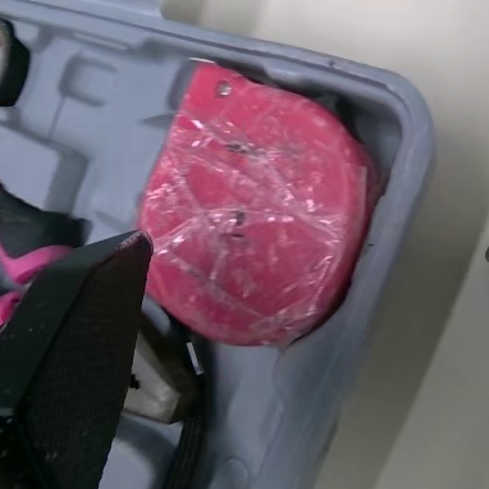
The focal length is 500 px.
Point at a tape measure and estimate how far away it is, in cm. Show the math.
Location: (260, 231)
Opposite edges: (207, 336), (300, 96)
Size in the image = sqrt((300 - 207)^2 + (336 - 96)^2) = 257 px
Real size ≈ 5.9 cm
Distance = focal length * real size / size in the image = 500 * 5.9 / 257 = 11.5 cm
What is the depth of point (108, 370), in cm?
7.7
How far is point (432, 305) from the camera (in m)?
0.109
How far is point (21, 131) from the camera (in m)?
0.176
